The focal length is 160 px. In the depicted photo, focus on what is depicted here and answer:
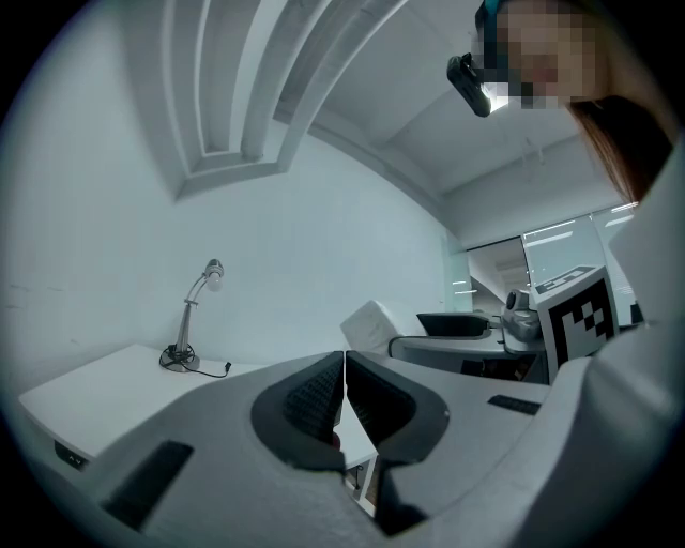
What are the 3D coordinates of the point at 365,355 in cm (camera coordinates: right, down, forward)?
(1.4, 5.4, 9.8)

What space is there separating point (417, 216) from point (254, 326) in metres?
1.80

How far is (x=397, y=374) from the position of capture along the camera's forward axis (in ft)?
0.24

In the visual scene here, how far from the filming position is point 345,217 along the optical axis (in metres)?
1.09

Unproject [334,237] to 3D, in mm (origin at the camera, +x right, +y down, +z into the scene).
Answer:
(-58, -232, 1014)

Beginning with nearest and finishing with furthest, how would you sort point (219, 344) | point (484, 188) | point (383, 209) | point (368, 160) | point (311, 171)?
1. point (219, 344)
2. point (311, 171)
3. point (383, 209)
4. point (368, 160)
5. point (484, 188)

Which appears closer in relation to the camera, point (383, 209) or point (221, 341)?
point (221, 341)

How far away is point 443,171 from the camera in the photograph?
2221mm

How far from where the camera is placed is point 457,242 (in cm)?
215.6

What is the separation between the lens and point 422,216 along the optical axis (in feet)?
5.58

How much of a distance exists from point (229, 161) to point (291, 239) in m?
0.63

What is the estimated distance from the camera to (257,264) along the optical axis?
748 mm

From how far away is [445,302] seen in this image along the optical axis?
5.484 ft

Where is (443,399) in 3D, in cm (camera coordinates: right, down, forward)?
(4.0, 5.0, 4.8)

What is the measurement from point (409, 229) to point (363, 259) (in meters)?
0.71

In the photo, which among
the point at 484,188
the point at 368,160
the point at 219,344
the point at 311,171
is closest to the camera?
the point at 219,344

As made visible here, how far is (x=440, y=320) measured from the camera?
7.20 inches

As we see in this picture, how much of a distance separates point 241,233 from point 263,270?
0.22 m

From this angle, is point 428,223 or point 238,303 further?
point 428,223

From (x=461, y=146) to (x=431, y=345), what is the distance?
301.2 cm

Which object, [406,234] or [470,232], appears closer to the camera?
[406,234]

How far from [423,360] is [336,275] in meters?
0.87

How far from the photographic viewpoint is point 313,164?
40.66 inches
